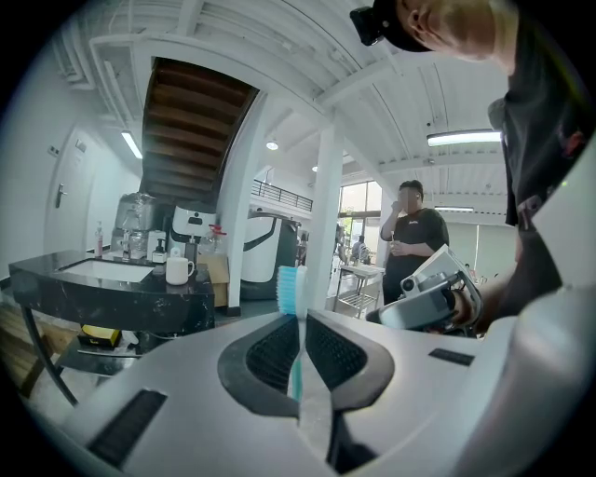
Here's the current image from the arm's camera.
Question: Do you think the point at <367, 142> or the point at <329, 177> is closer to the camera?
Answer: point at <329, 177>

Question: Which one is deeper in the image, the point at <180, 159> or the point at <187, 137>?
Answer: point at <180, 159>

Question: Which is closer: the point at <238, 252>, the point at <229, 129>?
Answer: point at <238, 252>

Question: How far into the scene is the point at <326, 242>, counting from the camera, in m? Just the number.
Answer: 1.54

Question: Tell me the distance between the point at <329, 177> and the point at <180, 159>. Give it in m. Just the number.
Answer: 2.30

